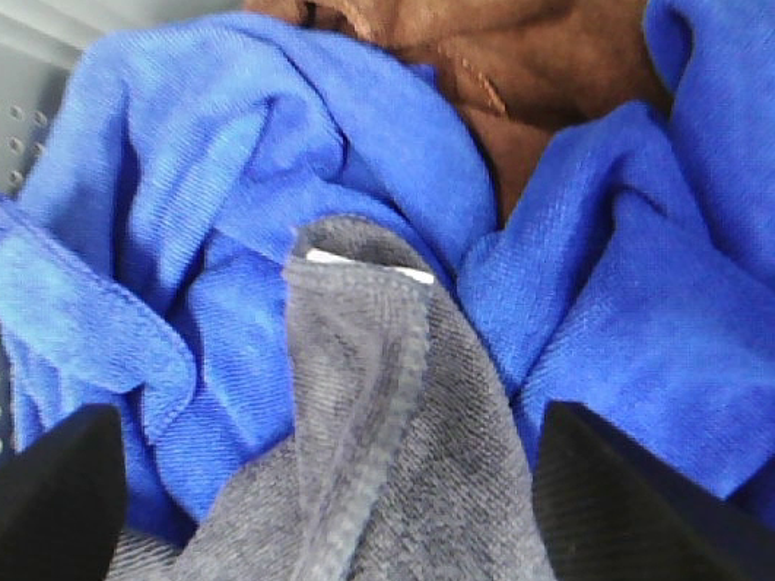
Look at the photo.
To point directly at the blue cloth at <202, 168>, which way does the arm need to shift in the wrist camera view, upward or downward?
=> Up from the camera's view.
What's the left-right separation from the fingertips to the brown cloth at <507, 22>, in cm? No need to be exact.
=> Best guess: 6 cm right.
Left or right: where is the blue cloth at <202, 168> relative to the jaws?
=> The answer is left.
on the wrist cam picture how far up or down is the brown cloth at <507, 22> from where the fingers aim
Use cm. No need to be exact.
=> The brown cloth at <507, 22> is 6 cm up.
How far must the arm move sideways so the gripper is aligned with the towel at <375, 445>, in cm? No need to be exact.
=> 1 cm right.
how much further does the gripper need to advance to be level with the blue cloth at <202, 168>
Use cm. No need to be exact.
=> That'd be 10 cm.
